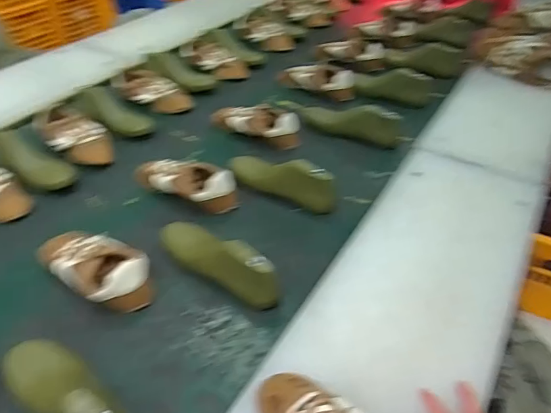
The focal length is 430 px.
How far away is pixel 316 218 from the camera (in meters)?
0.80

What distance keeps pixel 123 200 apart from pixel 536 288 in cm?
87.6

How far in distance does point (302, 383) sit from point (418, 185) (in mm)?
443

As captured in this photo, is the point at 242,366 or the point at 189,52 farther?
the point at 189,52

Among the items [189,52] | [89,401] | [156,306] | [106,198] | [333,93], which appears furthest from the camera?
[189,52]

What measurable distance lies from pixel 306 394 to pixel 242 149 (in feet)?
2.07

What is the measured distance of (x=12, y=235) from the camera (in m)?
0.77

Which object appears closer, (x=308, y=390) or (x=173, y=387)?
(x=308, y=390)

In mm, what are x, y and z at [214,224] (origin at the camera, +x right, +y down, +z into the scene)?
(-114, 34, 803)

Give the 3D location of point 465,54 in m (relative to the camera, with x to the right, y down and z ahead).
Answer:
(0.549, -0.439, 1.231)

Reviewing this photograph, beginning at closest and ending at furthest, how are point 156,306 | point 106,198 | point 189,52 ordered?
1. point 156,306
2. point 106,198
3. point 189,52

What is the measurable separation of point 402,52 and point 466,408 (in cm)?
112.5

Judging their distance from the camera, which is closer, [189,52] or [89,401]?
[89,401]

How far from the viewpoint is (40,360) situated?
540 millimetres

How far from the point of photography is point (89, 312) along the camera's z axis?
0.64 meters

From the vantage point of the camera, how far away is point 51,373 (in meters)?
0.54

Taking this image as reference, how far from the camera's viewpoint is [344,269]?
0.63 m

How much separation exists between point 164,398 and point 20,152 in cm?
62.0

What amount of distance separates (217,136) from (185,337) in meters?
0.53

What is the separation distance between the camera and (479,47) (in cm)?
119.6

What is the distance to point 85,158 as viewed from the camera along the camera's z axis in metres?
0.91

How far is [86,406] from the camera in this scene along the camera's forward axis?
455 mm

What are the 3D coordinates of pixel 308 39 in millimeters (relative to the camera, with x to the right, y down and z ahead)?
(109, -556, 1424)
